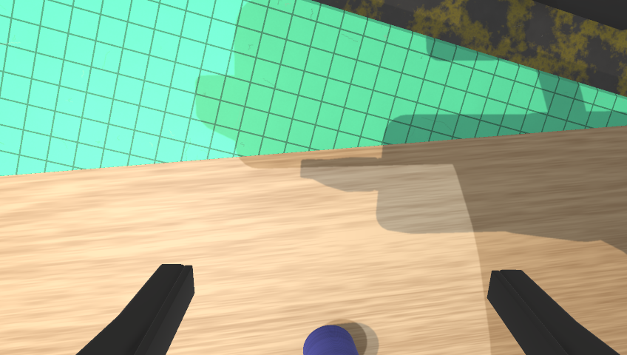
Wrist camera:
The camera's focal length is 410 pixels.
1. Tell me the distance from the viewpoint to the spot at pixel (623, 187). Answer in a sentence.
The spot at pixel (623, 187) is at a depth of 266 mm.
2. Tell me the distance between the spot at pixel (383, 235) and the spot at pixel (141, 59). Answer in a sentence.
The spot at pixel (383, 235) and the spot at pixel (141, 59) are 169 mm apart.
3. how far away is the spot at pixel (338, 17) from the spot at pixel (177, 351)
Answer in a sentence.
In the real scene, the spot at pixel (177, 351) and the spot at pixel (338, 17) are separated by 217 mm, point to point.
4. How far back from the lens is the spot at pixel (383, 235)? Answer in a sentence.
The spot at pixel (383, 235) sits 252 mm from the camera.
